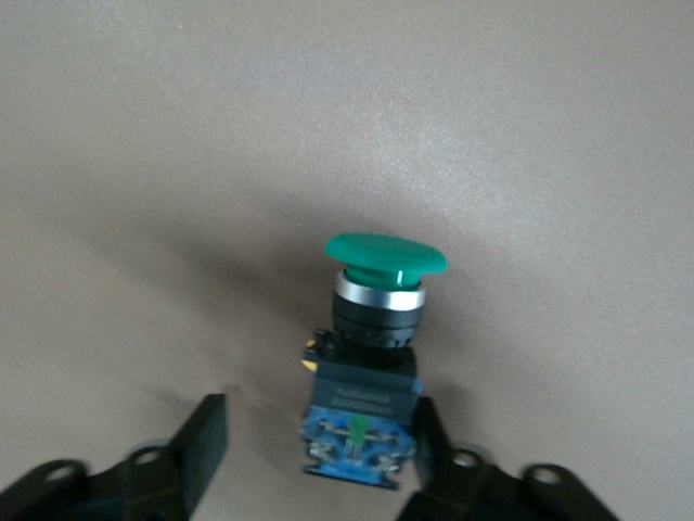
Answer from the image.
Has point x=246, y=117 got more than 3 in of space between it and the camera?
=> yes
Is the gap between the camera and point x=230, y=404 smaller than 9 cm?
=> no
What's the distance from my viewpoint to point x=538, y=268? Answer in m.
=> approx. 0.149 m
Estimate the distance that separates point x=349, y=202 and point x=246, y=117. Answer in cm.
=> approx. 4.7 cm
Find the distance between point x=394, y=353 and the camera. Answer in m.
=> approx. 0.132 m
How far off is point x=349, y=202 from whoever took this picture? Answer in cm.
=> approx. 15.0 cm
